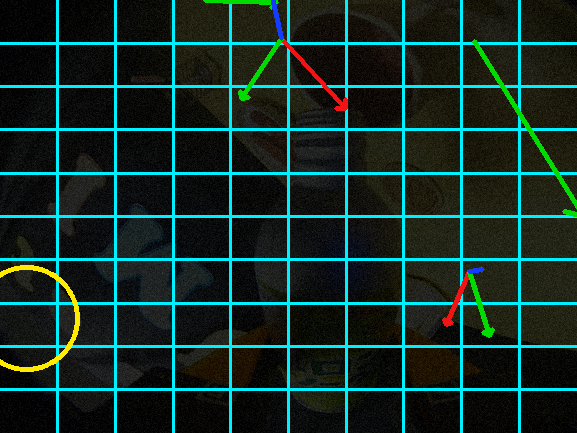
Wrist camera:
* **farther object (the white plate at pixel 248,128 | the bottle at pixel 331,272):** The white plate
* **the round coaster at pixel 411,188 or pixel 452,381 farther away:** The round coaster at pixel 411,188
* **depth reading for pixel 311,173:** 87 millimeters
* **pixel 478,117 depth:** 154 millimeters
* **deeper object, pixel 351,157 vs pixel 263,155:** Pixel 263,155
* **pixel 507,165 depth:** 162 millimeters
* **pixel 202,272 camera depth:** 676 millimeters
